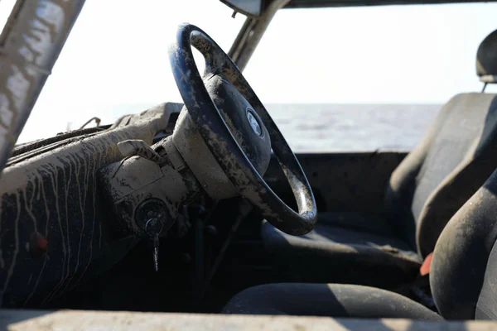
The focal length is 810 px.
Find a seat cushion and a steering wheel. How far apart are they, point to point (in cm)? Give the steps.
Seat cushion: at (327, 301), depth: about 138.2 cm
Steering wheel: at (238, 131), depth: about 129.2 cm
Offset across the image: about 32.4 cm
Depth offset = 138.2 - 129.2 = 9.0 cm
Distance = sqrt(offset across the image^2 + depth offset^2) = sqrt(32.4^2 + 9.0^2) = 33.6 cm
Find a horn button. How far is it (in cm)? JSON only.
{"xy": [241, 122], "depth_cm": 130.6}
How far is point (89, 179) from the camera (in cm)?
126.8
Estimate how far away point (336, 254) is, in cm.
175.5
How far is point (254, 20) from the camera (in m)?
2.052
